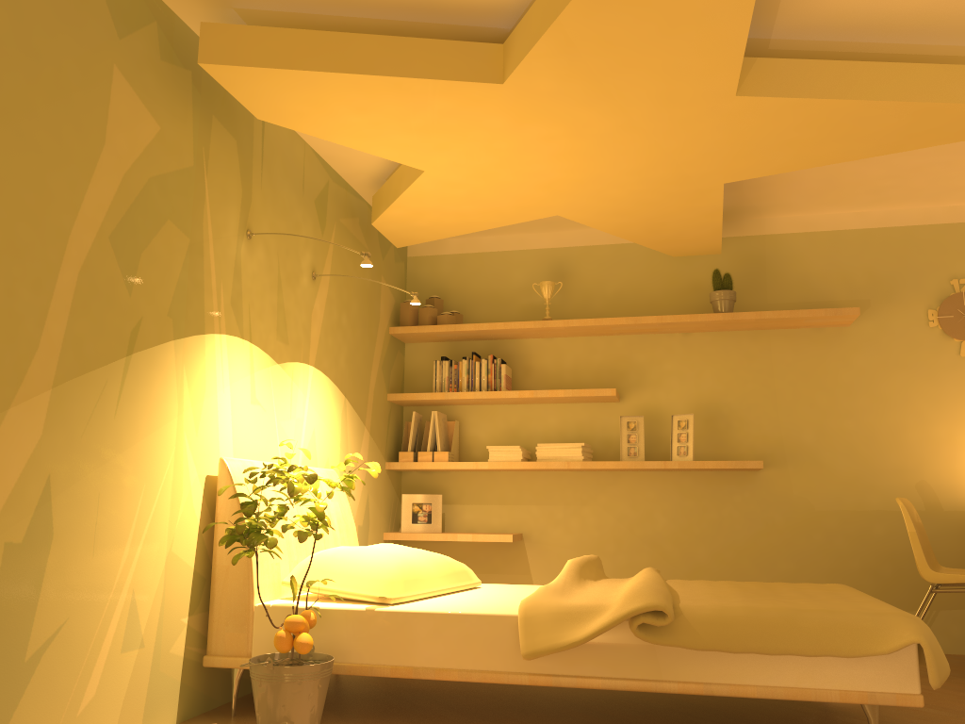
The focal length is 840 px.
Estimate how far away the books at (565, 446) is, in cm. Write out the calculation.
Edge pixels: (536, 446), (587, 445)
Real span ≈ 29.1 cm
Apparent span = √((587 - 536)² + (446 - 445)²) = 51 px
Distance = focal length × real span / apparent span = 840 × 29.1 / 51 = 479.3 cm
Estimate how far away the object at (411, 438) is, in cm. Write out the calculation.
Edge pixels: (418, 415), (407, 462)
Real span ≈ 28.5 cm
Apparent span = √((418 - 407)² + (462 - 415)²) = 48 px
Distance = focal length × real span / apparent span = 840 × 28.5 / 48 = 498.8 cm
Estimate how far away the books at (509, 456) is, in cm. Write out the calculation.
Edge pixels: (488, 456), (530, 456)
Real span ≈ 24.0 cm
Apparent span = 530 - 488 = 42 px
Distance = focal length × real span / apparent span = 840 × 24.0 / 42 = 480.0 cm
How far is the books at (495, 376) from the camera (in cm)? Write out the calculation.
Edge pixels: (496, 357), (494, 390)
Real span ≈ 19.9 cm
Apparent span = √((496 - 494)² + (390 - 357)²) = 33 px
Distance = focal length × real span / apparent span = 840 × 19.9 / 33 = 506.5 cm
